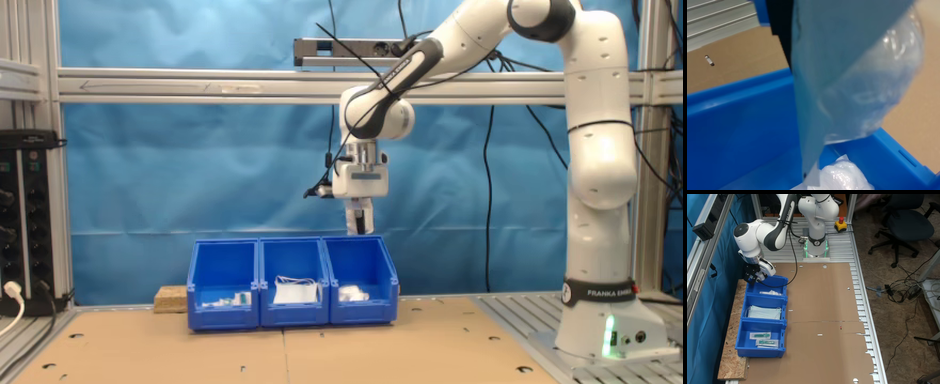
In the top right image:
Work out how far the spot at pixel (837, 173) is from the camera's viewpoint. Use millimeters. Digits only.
234
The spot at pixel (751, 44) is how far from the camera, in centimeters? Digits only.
41.3
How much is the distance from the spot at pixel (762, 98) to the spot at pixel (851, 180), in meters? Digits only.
0.115
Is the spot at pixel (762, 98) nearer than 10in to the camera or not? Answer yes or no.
yes
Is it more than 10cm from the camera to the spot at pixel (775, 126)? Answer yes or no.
yes
